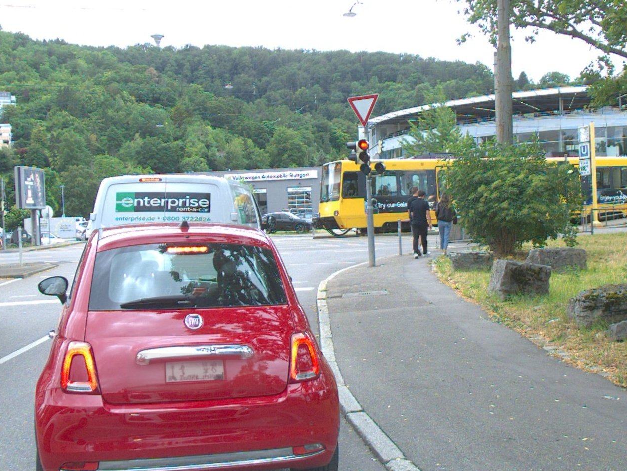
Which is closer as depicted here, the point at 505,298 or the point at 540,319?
the point at 540,319

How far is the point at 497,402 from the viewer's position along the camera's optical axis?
628 centimetres

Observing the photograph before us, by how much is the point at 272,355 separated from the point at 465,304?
25.4ft

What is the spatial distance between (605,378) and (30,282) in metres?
15.0

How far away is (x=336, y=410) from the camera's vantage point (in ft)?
13.8

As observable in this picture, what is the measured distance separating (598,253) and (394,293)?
24.5 feet

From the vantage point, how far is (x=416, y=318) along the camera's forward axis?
1042 centimetres

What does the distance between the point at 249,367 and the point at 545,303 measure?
6887 millimetres

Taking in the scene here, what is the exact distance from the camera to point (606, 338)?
27.4ft

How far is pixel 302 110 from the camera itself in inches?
1425

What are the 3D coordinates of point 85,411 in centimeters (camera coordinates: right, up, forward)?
(-109, -80, 385)

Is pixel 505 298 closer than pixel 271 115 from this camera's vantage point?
Yes

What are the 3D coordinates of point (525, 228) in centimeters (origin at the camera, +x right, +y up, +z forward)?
(490, 16, 1854)

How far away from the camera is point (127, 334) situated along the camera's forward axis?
4.07m

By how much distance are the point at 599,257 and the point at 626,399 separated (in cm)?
1260

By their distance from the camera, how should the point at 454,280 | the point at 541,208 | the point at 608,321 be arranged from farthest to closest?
1. the point at 541,208
2. the point at 454,280
3. the point at 608,321

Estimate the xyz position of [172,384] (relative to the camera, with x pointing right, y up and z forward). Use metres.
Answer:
(-0.69, -0.69, 3.94)

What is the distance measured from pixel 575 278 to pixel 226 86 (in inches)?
1492

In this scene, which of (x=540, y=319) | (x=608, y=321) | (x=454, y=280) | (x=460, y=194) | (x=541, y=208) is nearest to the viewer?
(x=608, y=321)

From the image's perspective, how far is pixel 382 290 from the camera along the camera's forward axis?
45.1ft

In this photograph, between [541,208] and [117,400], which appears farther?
[541,208]

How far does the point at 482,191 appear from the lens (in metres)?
18.0

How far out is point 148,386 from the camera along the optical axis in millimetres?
3809
